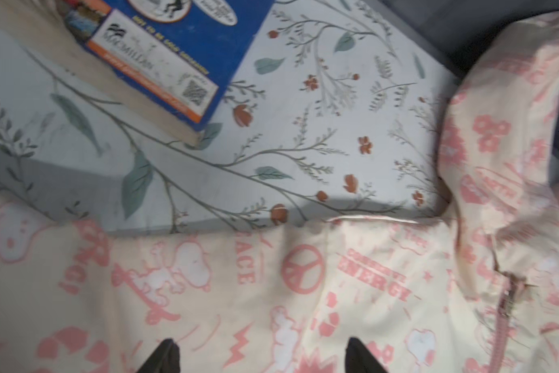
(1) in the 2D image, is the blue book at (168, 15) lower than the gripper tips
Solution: no
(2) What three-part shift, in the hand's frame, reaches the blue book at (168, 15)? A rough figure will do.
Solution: 0.05 m to the left, 0.11 m up, 0.13 m forward
